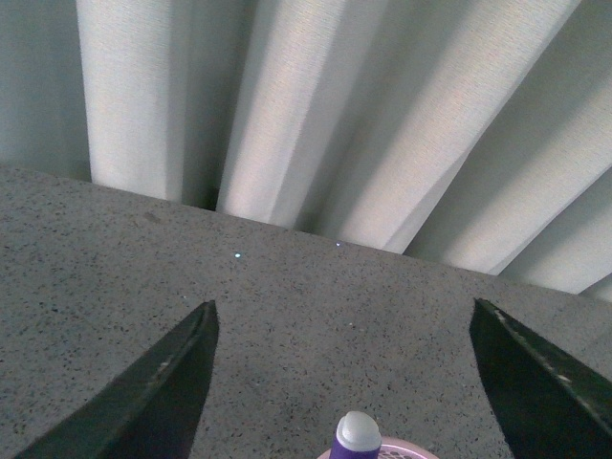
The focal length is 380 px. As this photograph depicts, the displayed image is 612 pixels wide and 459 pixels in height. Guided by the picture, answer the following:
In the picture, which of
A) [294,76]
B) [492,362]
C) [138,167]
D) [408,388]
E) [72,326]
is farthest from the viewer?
[138,167]

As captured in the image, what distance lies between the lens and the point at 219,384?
0.802ft

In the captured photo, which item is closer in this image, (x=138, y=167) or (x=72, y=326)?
(x=72, y=326)

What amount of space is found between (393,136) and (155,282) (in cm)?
22.9

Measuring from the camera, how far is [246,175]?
34.3cm

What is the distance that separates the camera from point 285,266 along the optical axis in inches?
13.47

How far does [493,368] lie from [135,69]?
27.7cm

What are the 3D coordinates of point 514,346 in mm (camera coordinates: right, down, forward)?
(44, 24, 81)

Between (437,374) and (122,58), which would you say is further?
(437,374)

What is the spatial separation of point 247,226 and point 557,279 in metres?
0.386

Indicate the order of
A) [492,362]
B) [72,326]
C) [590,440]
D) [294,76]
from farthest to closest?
[294,76] > [72,326] > [492,362] > [590,440]

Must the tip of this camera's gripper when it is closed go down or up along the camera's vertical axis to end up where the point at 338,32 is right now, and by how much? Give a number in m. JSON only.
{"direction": "up", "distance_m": 0.154}

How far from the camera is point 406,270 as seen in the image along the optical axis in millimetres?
399

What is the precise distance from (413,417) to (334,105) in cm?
24.3

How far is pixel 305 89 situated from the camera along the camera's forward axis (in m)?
0.276

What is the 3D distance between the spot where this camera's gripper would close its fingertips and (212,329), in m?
0.033

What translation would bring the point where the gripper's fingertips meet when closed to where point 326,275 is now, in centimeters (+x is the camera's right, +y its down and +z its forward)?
(1.0, 1.6, 25.0)

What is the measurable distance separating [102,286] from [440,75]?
0.955ft

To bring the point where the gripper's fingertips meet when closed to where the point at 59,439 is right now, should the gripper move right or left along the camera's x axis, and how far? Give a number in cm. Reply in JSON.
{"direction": "left", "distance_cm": 4.6}

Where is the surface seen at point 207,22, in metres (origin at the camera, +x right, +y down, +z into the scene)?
(-0.070, -0.151, 0.268)

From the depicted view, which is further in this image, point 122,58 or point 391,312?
point 391,312

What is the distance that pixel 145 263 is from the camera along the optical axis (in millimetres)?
294

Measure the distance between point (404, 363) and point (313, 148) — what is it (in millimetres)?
194

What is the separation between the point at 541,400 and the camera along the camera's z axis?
0.074 meters

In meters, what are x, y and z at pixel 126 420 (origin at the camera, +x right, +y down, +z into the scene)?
(-0.028, 0.029, 0.060)

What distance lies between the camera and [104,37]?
0.820 ft

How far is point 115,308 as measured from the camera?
0.848 ft
